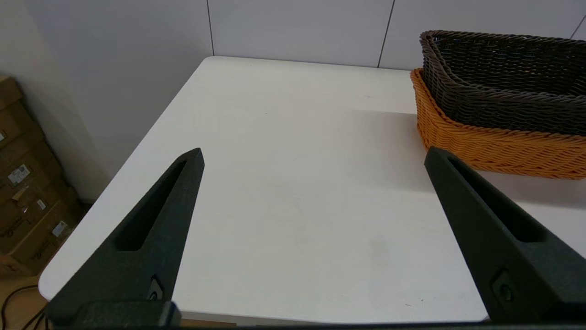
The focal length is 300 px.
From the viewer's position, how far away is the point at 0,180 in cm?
81.2

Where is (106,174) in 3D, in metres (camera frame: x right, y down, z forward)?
(-0.648, 0.018, 0.997)

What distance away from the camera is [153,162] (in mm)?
404

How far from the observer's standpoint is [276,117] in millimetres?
516

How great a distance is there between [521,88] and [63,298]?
64.0cm

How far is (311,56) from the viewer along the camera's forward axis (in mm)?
699

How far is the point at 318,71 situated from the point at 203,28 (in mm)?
276

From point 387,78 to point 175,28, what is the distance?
492 mm

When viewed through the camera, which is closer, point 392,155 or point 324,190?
point 324,190

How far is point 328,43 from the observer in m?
0.678

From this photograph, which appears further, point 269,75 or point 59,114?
point 59,114

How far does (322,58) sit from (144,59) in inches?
16.93

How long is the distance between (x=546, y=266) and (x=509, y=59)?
543 millimetres

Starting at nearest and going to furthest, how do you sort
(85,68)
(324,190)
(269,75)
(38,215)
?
1. (324,190)
2. (269,75)
3. (85,68)
4. (38,215)

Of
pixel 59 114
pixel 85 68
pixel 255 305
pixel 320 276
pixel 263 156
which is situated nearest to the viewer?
pixel 255 305

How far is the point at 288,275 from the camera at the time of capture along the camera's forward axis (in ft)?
0.978

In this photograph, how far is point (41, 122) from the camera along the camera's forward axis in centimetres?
88.1

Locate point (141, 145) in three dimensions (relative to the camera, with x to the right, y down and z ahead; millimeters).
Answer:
(-227, -33, 427)

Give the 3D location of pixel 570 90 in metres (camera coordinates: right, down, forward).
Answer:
(0.465, -0.134, 0.499)

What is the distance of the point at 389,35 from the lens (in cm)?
66.7

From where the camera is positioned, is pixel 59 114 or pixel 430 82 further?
pixel 59 114

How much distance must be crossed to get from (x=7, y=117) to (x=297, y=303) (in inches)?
38.88

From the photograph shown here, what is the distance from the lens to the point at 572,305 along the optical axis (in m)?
0.062
